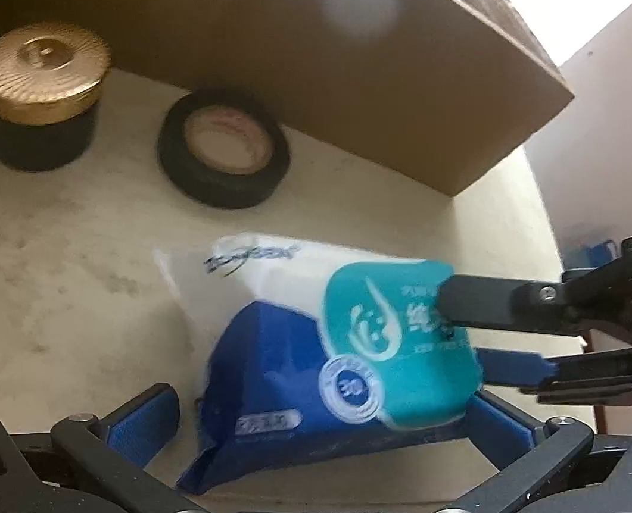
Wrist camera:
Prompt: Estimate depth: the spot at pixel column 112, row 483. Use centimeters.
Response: Around 6.7 centimeters.

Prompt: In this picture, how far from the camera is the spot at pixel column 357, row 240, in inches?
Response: That's 9.9 inches.

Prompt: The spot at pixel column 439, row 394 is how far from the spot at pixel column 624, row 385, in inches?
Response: Straight line: 4.0 inches.

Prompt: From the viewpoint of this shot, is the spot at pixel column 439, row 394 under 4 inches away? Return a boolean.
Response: False

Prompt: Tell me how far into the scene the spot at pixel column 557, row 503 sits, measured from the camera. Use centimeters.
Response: I'd say 5.8 centimeters.

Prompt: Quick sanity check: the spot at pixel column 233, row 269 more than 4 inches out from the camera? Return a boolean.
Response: True

